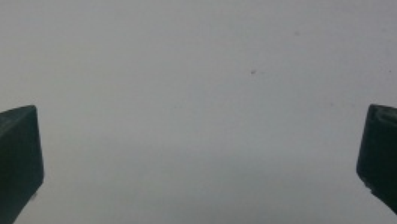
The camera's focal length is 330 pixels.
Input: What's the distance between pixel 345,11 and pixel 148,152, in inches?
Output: 7.5 inches
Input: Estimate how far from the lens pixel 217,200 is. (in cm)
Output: 16.9 centimetres
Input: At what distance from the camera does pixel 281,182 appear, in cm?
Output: 17.5 centimetres
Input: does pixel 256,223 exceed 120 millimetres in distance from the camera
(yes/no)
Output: Yes
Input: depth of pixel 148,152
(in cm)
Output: 18.7 centimetres
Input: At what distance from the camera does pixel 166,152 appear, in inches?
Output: 7.4 inches
